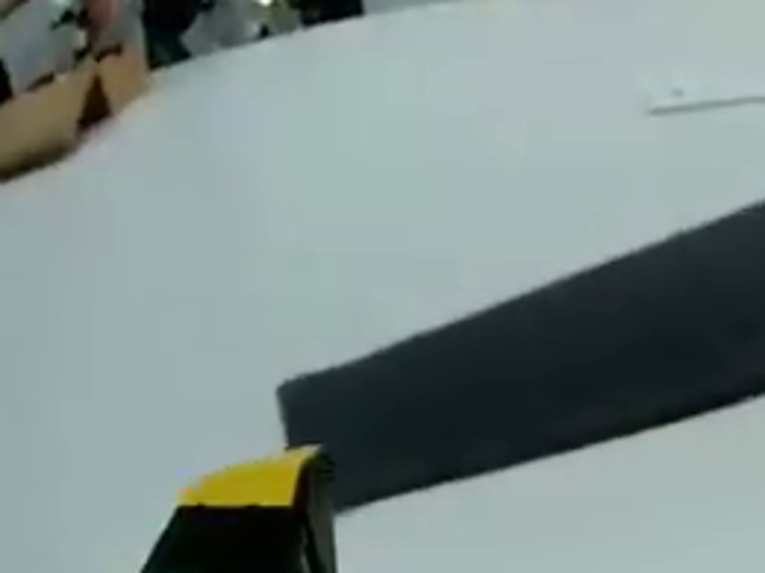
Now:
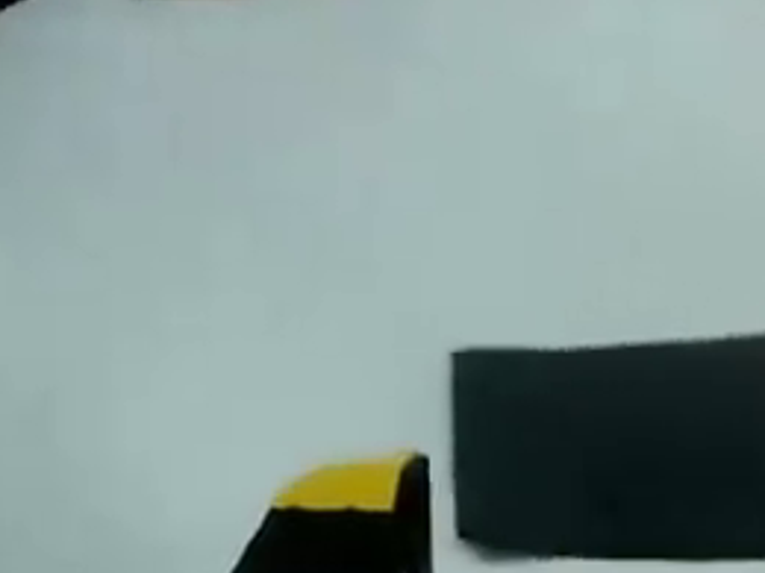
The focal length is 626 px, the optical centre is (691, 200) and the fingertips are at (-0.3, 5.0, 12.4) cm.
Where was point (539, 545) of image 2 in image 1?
[357, 497]
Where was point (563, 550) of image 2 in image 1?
[373, 495]
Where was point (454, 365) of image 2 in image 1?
[281, 396]
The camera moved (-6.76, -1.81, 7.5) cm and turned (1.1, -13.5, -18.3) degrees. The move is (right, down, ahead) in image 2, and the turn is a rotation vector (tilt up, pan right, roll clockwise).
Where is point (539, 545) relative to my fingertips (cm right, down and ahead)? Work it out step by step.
Match in image 1: (357, 497)
Lens distortion: large, but it mostly cancels out here
With the camera's turn undone = (357, 497) rotated by (-1.1, 13.5, 18.3) degrees = (456, 393)
Parallax in y = 393 - 545 = -152 px
Pixels from centre = 393 - 200 = 193 px
Depth = (focal length * move down - pixels from centre * move ahead) / parallax = (626 * (-1.81) - 193 * 7.5) / (-152) = (-1133.06 - 1447.5) / (-152) = -2580.56 / (-152) = 17.0 cm
Right of the camera: about -4.7 cm
Down from the camera: about 10.8 cm
From the fingertips = (right, down, depth) - fingertips = (-4.7, 10.8, 17.0) - (-0.3, 5.0, 12.4) = (-4.4, 5.8, 4.6) cm
Between the fingers? no
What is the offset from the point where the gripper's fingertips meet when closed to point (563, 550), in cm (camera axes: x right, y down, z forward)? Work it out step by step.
Match in image 1: (373, 495)
Lens distortion: large, but it mostly cancels out here
With the camera's turn undone = (373, 495) rotated by (-1.1, 13.5, 18.3) degrees = (469, 397)
Parallax in y = 397 - 550 = -153 px
Pixels from centre = 397 - 200 = 197 px
Depth = (focal length * move down - pixels from centre * move ahead) / parallax = (626 * (-1.81) - 197 * 7.5) / (-153) = (-1133.06 - 1477.5) / (-153) = -2610.56 / (-153) = 17.1 cm
Right of the camera: about -4.0 cm
Down from the camera: about 11.0 cm
From the fingertips = (right, down, depth) - fingertips = (-4.0, 11.0, 17.1) - (-0.3, 5.0, 12.4) = (-3.7, 6.0, 4.7) cm
Between the fingers? no
